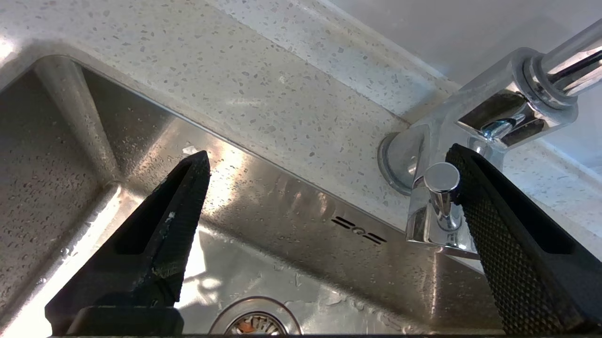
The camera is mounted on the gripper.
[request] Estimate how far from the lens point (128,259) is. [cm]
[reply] 7.3 cm
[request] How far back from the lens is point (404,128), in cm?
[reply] 25.7 cm
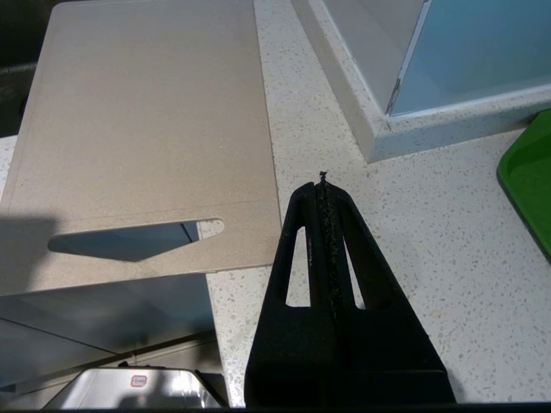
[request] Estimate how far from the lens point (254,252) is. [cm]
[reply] 30.7 cm
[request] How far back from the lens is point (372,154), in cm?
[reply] 33.0 cm
